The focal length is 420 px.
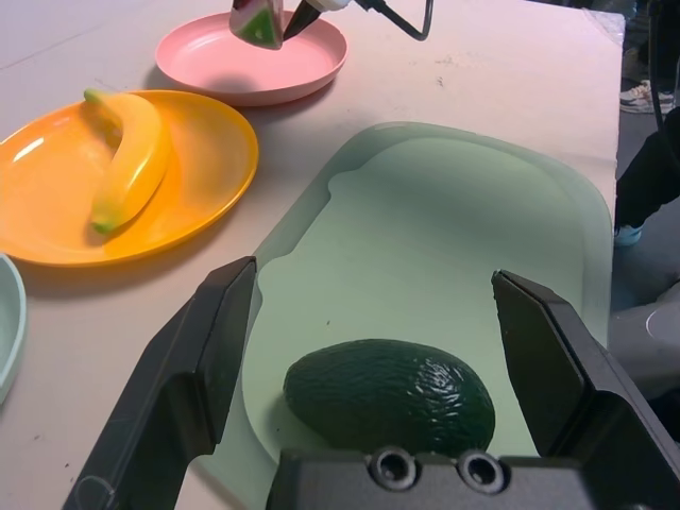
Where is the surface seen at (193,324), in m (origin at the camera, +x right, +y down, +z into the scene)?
(-0.031, 0.014, 0.089)

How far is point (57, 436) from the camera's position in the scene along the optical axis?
0.217 m

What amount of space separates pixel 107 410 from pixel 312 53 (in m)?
0.414

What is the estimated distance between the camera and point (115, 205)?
0.938ft

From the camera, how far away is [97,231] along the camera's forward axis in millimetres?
285

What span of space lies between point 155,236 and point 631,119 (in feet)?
7.097

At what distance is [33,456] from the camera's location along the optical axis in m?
0.210

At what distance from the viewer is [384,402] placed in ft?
0.529

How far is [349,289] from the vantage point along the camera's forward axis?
10.69 inches

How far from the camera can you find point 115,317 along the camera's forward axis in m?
0.261

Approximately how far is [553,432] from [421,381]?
7.4 cm

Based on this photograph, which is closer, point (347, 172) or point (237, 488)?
point (237, 488)

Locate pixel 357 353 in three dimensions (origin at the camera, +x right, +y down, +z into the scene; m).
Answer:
(0.008, 0.041, 0.179)

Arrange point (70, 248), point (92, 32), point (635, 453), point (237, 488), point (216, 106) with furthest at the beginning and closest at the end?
point (92, 32), point (216, 106), point (70, 248), point (237, 488), point (635, 453)

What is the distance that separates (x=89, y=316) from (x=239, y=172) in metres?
0.148

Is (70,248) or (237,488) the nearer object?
(237,488)

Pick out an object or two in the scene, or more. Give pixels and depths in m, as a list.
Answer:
- dark green avocado (390,398): 0.161 m

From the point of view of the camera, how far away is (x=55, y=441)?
0.215 meters
